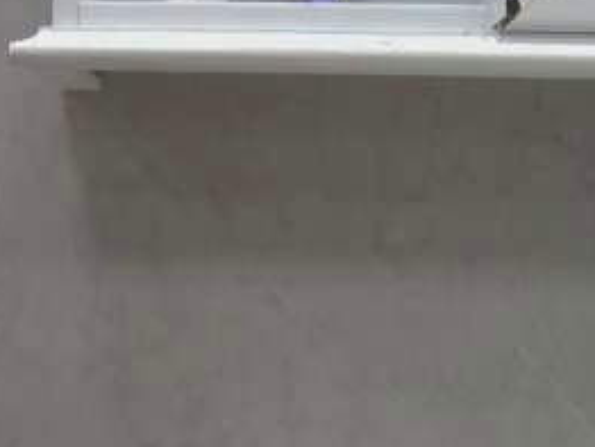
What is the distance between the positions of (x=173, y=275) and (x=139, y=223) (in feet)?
0.15

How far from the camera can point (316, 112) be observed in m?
0.65

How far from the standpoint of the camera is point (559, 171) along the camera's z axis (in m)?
0.65

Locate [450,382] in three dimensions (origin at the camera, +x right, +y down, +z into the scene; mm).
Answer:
(110, 115, 650)

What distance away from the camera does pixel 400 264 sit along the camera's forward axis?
0.65 metres

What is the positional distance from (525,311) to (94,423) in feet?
1.07

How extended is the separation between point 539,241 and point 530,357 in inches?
3.25

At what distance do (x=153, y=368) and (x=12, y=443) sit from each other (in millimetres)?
125

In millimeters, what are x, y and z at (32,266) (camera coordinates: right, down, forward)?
(-197, 32, 651)

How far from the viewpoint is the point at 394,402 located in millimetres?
651

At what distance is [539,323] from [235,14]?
30.3cm

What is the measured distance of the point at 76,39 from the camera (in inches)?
20.73

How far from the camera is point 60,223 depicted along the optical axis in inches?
25.63

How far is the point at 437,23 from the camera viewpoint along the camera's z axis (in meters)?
0.55

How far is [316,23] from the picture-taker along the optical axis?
21.57 inches

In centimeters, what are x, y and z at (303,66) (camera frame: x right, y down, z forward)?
(0.2, -8.8, 52.6)

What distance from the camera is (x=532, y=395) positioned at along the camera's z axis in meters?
0.65

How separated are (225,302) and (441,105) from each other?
20.6cm
